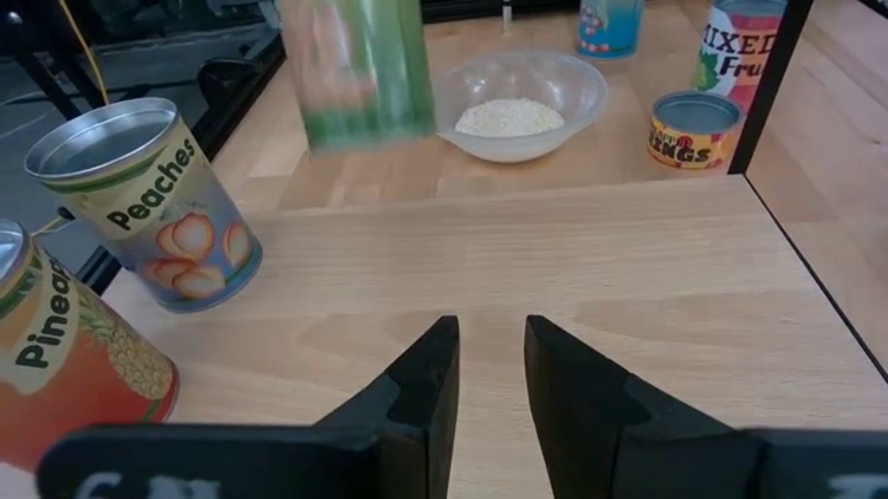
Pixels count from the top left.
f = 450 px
[request] If the hand sits mid-frame, which side of it, right or left, has more room to spare because of the tall can at x=121, y=164?
[reply] right
[request] The arm nudges the low yellow can at x=695, y=119 directly toward the tall can at x=121, y=164. In which image direction does the low yellow can at x=695, y=119 move, right or left?
[reply] left
[request] If the picture were mirrored top-to-bottom, would the pale can at x=744, y=20 then sit nearer the bottom edge than the tall can at x=121, y=164?
[reply] yes
[request] If the tall can at x=121, y=164 were moved to exactly where the pale can at x=744, y=20 is, would it look smaller in the photo?
[reply] yes
[request] Pulling the pale can at x=744, y=20 toward the side edge of the photo it's farthest from: left or right?
[reply] left
[request] If the robot's rightward approach in the camera view was meant to end in line with the low yellow can at x=695, y=119, which error did it make, overshot or stopped short?
[reply] stopped short
